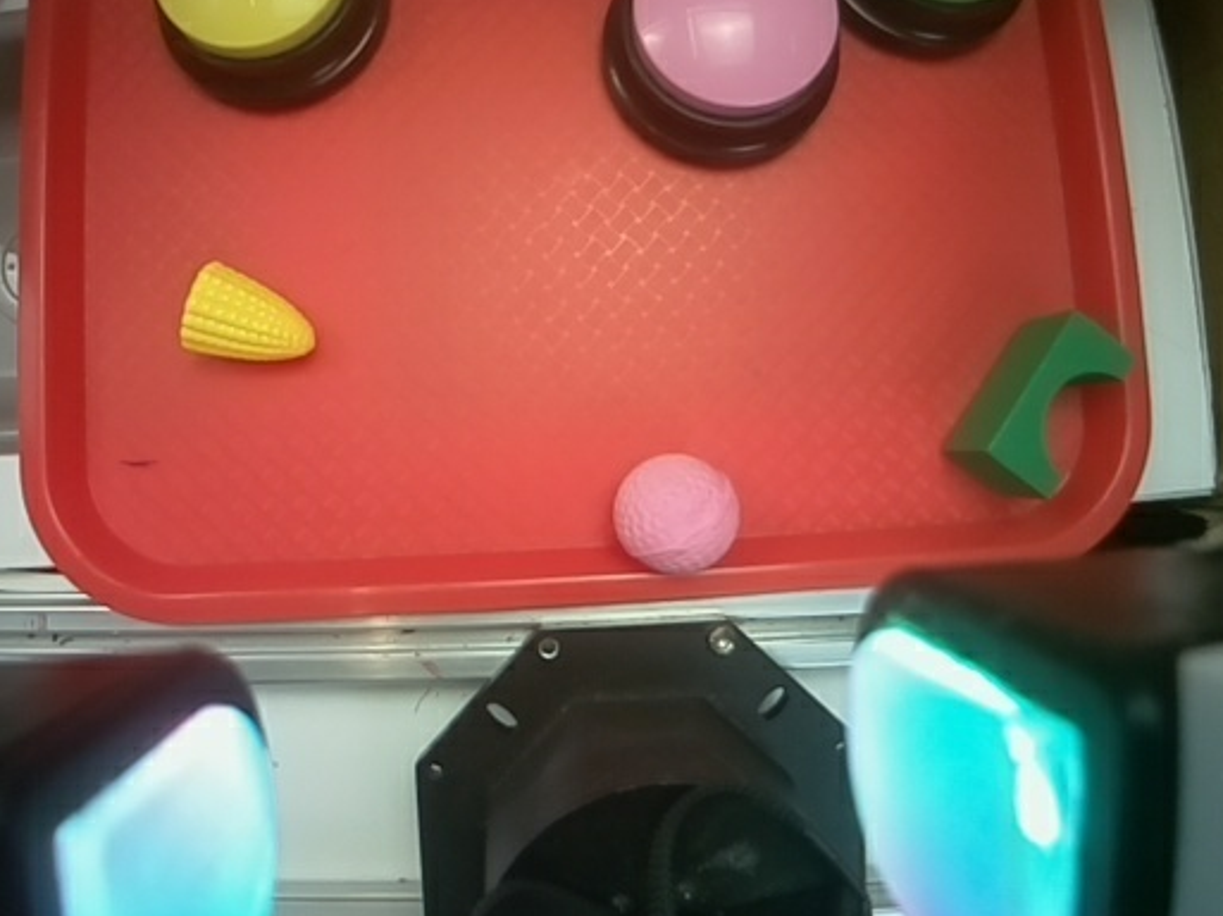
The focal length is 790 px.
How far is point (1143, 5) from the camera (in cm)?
30.5
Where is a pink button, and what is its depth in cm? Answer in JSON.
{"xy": [735, 17], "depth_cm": 25.7}
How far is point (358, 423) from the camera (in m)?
0.28
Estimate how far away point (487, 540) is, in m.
0.28
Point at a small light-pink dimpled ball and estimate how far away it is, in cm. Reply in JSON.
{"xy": [675, 509], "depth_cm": 24.9}
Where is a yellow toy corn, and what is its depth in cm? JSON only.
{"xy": [241, 316], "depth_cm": 26.3}
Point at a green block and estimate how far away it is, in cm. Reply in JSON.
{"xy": [1035, 404], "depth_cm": 25.7}
